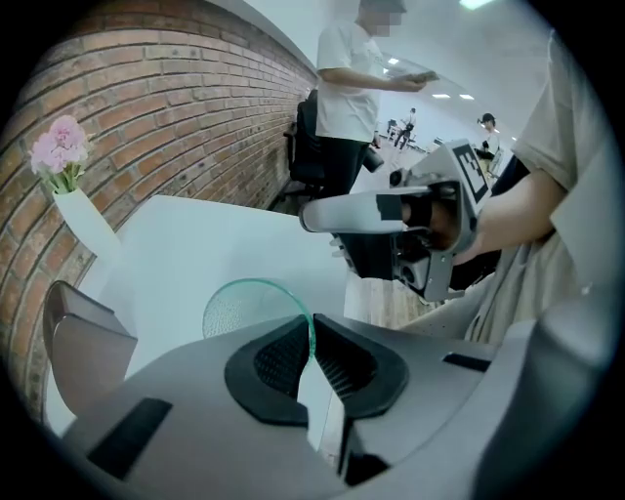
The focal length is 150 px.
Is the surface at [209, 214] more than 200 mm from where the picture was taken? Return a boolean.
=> true
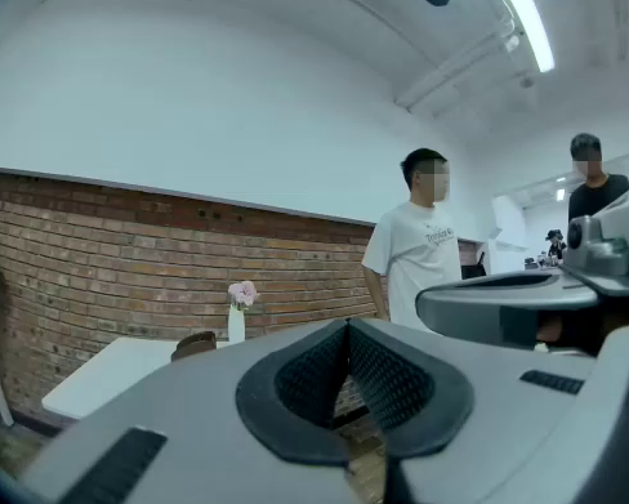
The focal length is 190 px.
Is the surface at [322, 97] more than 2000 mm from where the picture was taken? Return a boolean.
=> false
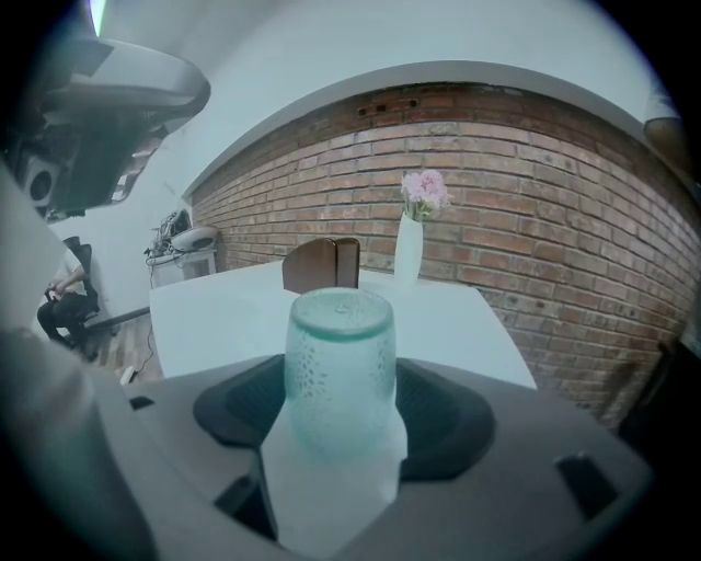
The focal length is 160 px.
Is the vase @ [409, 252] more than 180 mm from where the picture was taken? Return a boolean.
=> true
